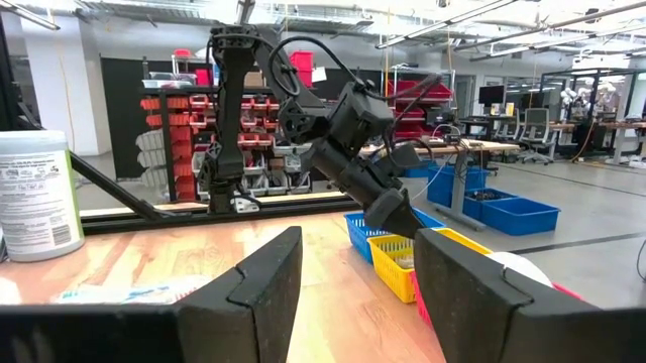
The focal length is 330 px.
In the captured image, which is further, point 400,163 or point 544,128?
point 544,128

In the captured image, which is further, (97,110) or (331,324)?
(97,110)

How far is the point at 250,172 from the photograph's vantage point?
2.261 meters

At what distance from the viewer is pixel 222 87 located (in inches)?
24.56

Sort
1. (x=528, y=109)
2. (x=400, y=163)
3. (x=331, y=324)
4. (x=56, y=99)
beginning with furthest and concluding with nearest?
(x=528, y=109) > (x=56, y=99) > (x=400, y=163) > (x=331, y=324)

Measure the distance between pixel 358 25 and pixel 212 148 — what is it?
4.802 metres

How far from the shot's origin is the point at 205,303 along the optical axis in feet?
0.191

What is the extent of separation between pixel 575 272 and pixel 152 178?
314.1 cm

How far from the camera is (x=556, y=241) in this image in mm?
2609

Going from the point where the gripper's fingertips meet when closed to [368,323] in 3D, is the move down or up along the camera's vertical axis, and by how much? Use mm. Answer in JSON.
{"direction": "down", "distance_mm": 151}

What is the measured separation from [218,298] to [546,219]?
3.352 meters

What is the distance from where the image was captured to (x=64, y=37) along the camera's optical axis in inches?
162.24

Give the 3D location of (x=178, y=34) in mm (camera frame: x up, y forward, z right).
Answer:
(2108, 4597, -2083)

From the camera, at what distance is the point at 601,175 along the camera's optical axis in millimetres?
4860

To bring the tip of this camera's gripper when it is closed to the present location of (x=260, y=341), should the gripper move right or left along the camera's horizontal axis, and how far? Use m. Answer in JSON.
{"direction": "left", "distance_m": 0.023}

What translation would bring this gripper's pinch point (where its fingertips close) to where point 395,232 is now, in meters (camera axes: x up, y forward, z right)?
(-0.048, 0.332, 0.084)

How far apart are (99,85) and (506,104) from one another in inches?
232.07

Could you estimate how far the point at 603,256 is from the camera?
2363 millimetres

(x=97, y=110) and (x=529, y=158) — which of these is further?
(x=529, y=158)

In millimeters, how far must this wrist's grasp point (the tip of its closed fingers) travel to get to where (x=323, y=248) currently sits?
495

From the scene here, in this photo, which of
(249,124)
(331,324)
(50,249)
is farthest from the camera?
(249,124)

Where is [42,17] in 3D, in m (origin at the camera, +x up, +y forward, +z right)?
(2.058, 4.023, -3.502)

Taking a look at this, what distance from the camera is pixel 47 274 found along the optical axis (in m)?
0.494

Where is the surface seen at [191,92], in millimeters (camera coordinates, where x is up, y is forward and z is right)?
(657, 2346, -965)

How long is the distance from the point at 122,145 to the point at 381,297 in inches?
151.38

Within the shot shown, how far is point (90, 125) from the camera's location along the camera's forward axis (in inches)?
172.47

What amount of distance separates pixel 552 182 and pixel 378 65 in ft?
10.055
